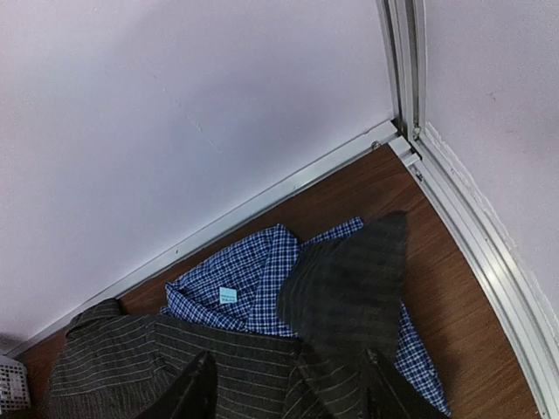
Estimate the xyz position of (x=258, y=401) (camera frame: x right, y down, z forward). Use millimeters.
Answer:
(-23, 181, 237)

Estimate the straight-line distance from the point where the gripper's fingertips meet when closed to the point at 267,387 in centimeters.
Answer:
18.5

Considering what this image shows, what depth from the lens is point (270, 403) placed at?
23.2 cm

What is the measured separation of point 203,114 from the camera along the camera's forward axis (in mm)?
247

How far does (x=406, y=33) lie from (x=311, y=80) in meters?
0.101

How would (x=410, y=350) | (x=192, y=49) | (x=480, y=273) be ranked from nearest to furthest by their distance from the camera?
(x=192, y=49) → (x=410, y=350) → (x=480, y=273)

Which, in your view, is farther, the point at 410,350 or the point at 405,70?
the point at 405,70

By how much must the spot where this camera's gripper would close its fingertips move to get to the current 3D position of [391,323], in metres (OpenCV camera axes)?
(0.078, 0.031, 0.107)

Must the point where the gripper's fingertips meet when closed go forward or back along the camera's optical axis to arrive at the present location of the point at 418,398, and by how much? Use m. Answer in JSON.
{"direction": "back", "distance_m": 0.033}

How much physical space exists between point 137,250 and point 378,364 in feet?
1.221

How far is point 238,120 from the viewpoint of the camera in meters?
0.267

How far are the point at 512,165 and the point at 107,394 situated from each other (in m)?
0.587

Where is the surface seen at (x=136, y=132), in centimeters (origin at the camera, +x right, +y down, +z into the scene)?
(-12.9, -6.6, 23.3)

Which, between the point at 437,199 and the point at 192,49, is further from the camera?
the point at 437,199

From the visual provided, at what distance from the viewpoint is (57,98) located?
0.563ft

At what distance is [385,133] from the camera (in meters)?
0.339

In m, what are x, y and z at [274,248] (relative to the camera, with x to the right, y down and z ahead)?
(-0.009, 0.040, 0.293)

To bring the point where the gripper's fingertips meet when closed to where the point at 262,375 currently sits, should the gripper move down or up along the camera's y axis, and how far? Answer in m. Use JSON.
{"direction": "down", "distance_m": 0.102}

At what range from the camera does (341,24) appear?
0.216m

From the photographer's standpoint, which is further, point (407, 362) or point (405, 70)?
point (405, 70)

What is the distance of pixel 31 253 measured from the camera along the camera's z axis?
28.7 centimetres

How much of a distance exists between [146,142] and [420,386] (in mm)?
320

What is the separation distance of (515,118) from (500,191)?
0.306 ft

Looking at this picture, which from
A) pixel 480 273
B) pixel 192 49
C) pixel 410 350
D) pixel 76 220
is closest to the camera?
pixel 192 49

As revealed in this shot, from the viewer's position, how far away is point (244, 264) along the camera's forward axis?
30.0 centimetres

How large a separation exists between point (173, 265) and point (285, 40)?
0.310m

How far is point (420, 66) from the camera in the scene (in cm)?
25.1
